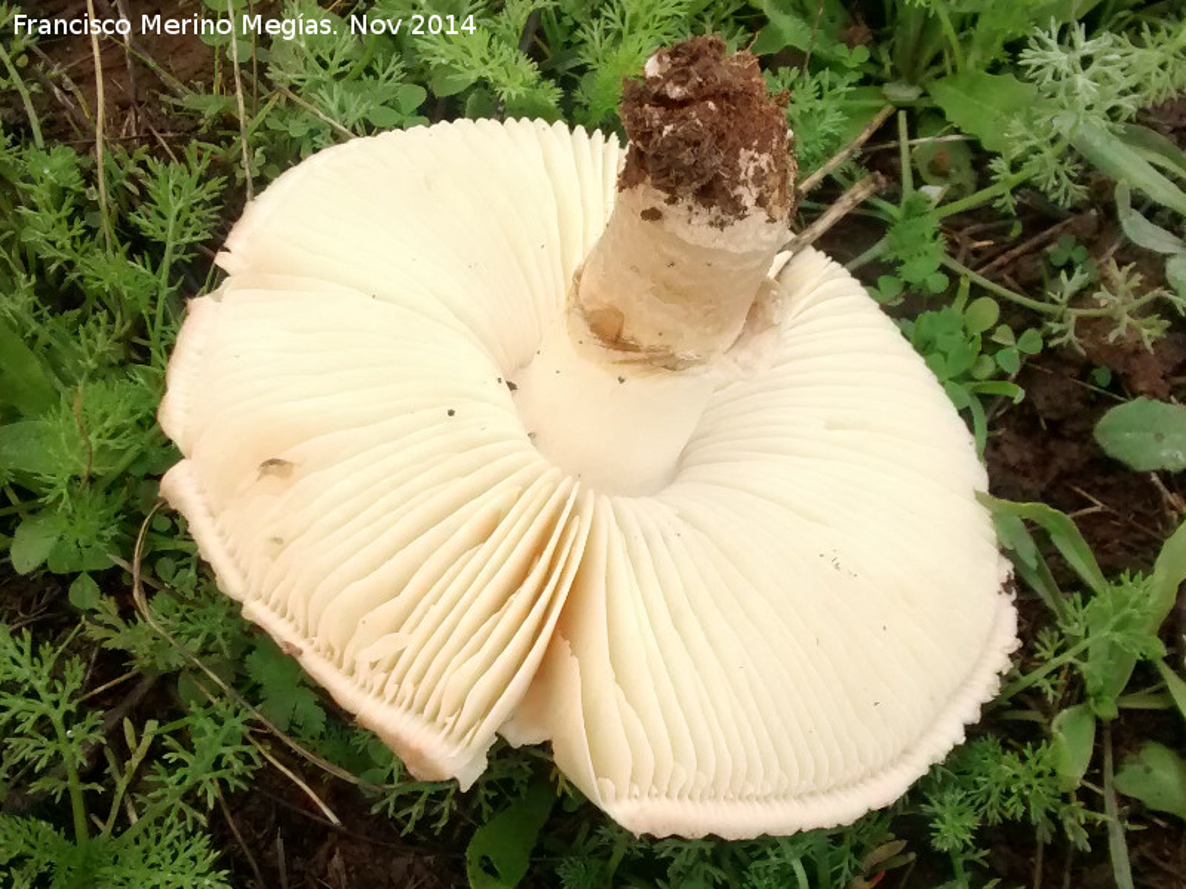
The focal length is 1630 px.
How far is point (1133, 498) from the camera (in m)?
0.27
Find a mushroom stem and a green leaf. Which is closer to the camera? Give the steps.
Mushroom stem: at (690, 211), depth ≈ 17.7 cm
Green leaf: at (1057, 537), depth ≈ 25.6 cm
Comparison: 17.7 < 25.6
Answer: mushroom stem
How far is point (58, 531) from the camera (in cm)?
23.4
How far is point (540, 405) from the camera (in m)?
0.21
